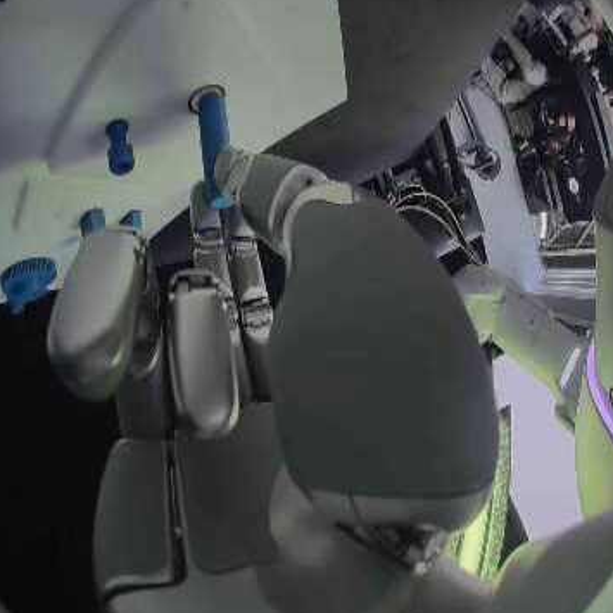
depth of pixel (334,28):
3.7 inches.
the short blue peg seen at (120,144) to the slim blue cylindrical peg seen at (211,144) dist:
1.9 inches.
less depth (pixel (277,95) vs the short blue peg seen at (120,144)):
The short blue peg seen at (120,144).
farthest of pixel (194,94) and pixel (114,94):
Pixel (194,94).
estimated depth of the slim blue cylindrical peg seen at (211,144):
3.7 inches.
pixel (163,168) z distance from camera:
5.4 inches.
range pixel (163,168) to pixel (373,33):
6.8 inches.
